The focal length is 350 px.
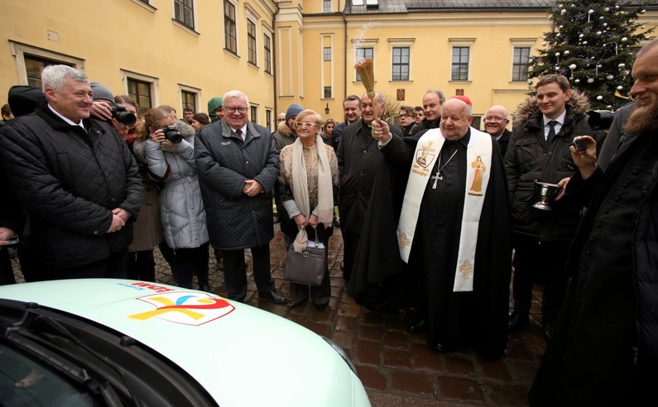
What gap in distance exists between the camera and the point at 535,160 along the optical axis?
2919 millimetres

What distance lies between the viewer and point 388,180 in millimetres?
2980

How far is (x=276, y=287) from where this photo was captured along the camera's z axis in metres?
3.98

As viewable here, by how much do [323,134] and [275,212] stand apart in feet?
7.49

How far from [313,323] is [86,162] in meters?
2.21

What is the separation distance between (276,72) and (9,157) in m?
18.7

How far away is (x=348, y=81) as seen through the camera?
2167 centimetres

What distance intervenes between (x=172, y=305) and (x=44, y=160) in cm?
144

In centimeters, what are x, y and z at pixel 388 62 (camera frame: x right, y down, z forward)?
(364, -863, 2140)

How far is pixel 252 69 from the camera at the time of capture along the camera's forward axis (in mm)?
15631

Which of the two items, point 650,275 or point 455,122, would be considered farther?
point 455,122

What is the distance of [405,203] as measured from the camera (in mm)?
2986

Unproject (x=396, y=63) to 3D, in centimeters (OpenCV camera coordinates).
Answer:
(417, -864, 2157)

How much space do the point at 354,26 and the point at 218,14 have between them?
12060 millimetres

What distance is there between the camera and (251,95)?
15561mm

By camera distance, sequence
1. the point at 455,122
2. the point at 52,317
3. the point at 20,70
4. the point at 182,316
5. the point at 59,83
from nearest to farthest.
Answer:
the point at 52,317, the point at 182,316, the point at 59,83, the point at 455,122, the point at 20,70

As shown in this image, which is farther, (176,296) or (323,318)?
(323,318)

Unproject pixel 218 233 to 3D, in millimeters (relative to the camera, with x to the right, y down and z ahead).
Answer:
(-1017, 278, 3230)

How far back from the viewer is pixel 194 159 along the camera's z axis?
3.23 metres

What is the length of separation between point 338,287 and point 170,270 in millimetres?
2244

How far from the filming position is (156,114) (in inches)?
124

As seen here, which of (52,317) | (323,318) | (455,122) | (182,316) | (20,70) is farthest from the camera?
(20,70)

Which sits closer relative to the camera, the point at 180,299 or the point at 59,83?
the point at 180,299
